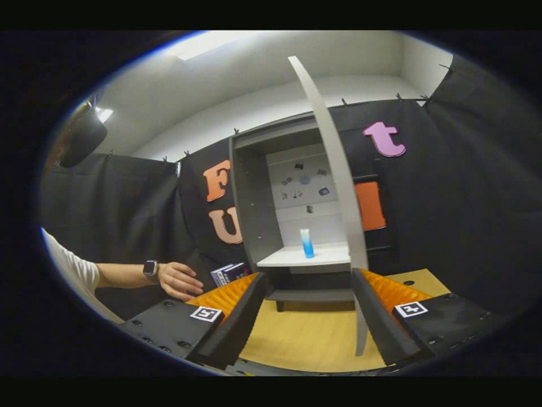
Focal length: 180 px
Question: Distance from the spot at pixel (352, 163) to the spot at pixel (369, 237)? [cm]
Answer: I get 43.1 cm.

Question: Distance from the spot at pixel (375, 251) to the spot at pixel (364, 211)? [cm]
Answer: I get 23.7 cm.

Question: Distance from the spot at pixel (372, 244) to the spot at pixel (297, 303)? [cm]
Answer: I get 48.4 cm.

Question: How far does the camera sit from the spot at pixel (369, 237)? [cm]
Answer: 79.2 cm.

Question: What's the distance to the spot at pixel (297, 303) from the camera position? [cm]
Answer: The depth is 65.1 cm.

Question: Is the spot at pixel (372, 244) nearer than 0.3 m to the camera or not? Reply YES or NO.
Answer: NO

